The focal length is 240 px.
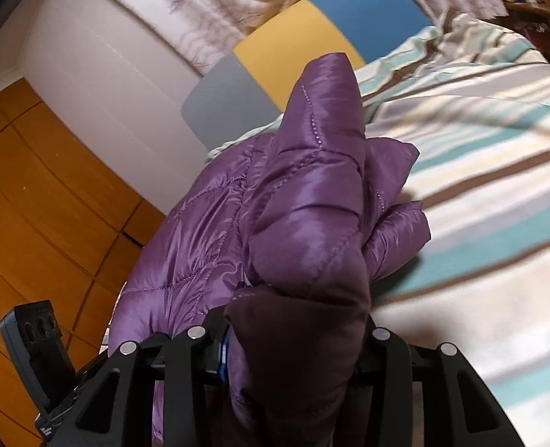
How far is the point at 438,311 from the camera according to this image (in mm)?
124

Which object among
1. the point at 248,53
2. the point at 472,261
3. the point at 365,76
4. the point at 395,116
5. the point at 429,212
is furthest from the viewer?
the point at 248,53

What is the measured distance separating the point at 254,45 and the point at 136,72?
2.724 ft

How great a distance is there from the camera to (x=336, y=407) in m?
0.062

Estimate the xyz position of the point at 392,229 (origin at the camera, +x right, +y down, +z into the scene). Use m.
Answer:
(0.070, 0.003, 0.129)

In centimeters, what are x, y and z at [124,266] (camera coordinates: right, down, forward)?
(-103.8, 28.0, 135.6)

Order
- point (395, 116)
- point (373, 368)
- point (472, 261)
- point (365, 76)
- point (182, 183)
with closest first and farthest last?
point (373, 368), point (472, 261), point (395, 116), point (365, 76), point (182, 183)

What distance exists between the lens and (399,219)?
5.24 inches

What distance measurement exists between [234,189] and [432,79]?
501mm

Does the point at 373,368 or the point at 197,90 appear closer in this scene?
the point at 373,368

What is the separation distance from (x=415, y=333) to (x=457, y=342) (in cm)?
3.3

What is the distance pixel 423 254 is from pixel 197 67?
1247 millimetres

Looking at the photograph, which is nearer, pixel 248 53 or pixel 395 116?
pixel 395 116

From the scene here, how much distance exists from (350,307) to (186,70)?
140.5 cm

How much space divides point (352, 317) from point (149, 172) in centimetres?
182.5

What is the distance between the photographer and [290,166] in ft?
0.304

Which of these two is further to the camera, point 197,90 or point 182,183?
point 182,183

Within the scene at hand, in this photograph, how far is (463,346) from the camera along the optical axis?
9.5cm

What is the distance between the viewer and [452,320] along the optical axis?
112mm

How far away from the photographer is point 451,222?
15.8 centimetres

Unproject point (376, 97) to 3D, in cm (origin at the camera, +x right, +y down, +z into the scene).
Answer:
(26.5, -33.8, 52.2)

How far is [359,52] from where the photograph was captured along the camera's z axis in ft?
2.190

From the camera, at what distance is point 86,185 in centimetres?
130.8
